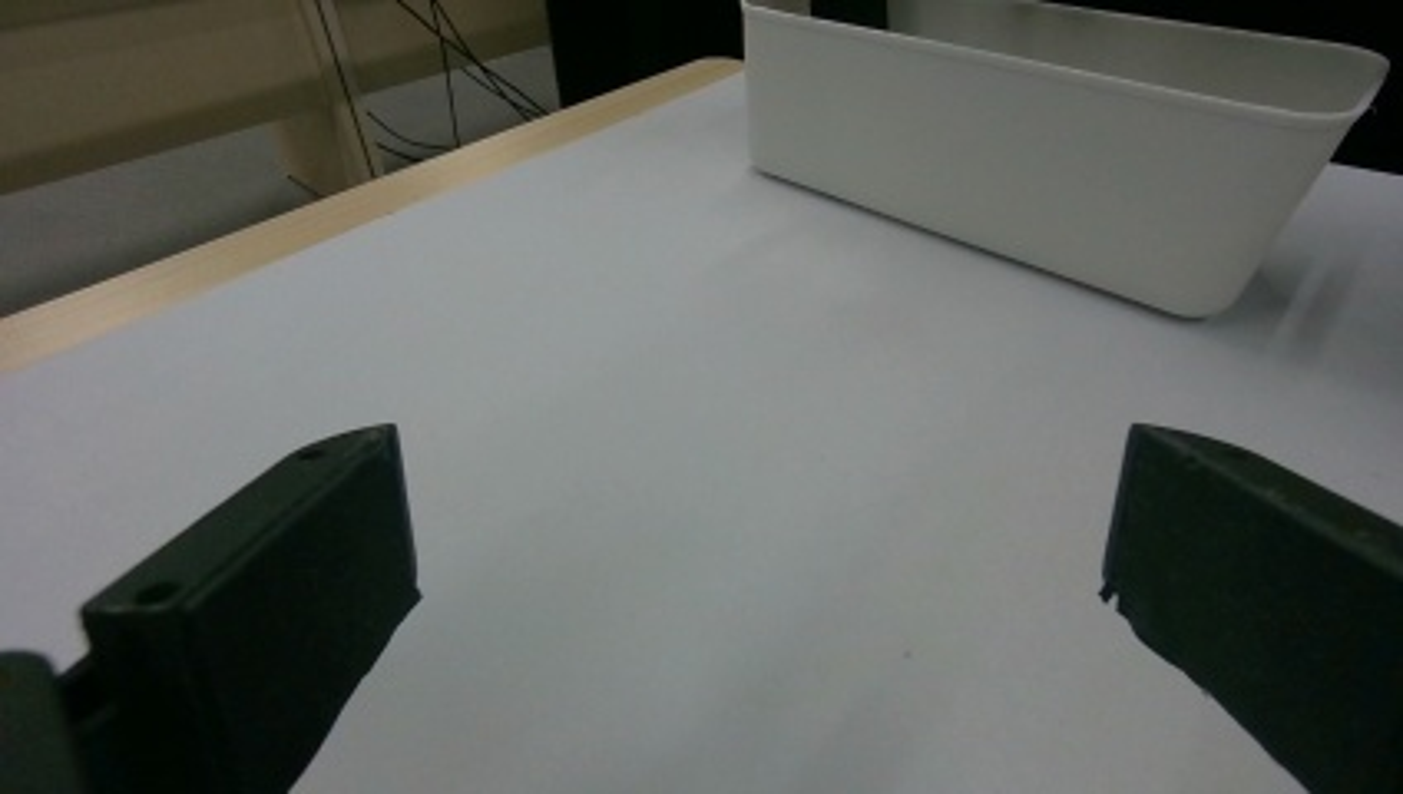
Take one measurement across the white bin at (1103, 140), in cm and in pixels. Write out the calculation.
Actual size ≈ 26.1 cm
Opposite edges: (748, 109), (1308, 186)
Size in pixels = √((1308 − 748)² + (186 − 109)²) = 565 px
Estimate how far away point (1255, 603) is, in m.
0.072
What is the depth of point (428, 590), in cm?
22.1
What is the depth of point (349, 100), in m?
1.542
